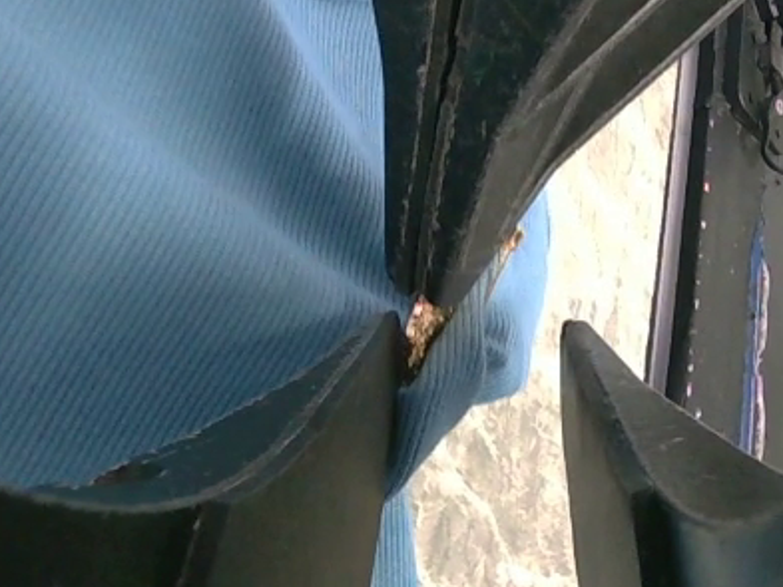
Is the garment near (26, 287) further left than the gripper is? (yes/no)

Yes

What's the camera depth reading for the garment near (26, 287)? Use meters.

That's 0.128 m.

